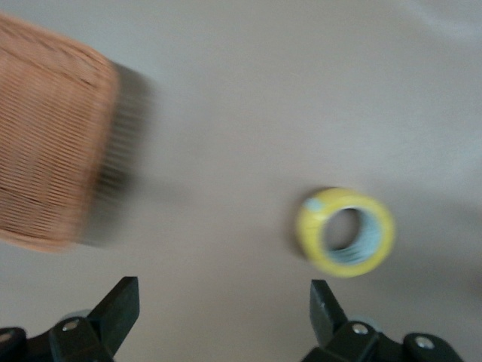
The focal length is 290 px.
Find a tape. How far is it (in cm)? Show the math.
Pixel: (372, 245)
Opposite edges: (298, 215), (389, 251)
Span in pixels = √((389 − 298)² + (251 − 215)²) = 98 px
True span ≈ 12.7 cm
Distance = focal length × true span ÷ span in pixels = 290 × 12.7 ÷ 98 = 37.6 cm
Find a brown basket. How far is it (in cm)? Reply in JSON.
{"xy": [59, 84], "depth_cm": 37.0}
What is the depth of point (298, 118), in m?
0.391
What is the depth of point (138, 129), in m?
0.386
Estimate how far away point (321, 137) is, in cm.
39.6
